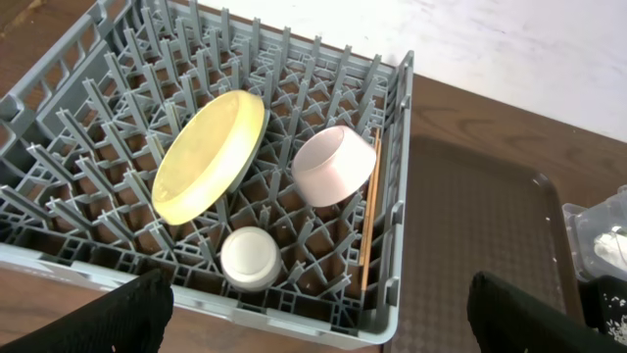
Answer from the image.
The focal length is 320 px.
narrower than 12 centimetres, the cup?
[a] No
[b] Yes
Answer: b
